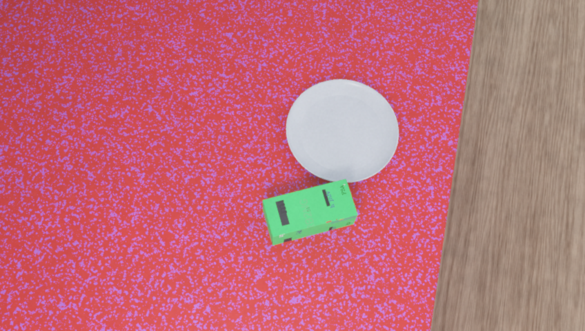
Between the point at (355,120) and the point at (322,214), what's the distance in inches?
6.9

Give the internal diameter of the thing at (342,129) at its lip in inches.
6.4

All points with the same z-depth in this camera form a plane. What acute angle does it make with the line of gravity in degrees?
69

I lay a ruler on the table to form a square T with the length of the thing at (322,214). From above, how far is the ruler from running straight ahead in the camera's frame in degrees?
16

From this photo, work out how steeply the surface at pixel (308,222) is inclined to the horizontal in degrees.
0

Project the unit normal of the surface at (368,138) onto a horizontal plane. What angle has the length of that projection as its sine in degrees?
0

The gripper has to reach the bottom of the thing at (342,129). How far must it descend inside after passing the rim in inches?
0.4

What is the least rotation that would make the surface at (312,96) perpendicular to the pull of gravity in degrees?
24

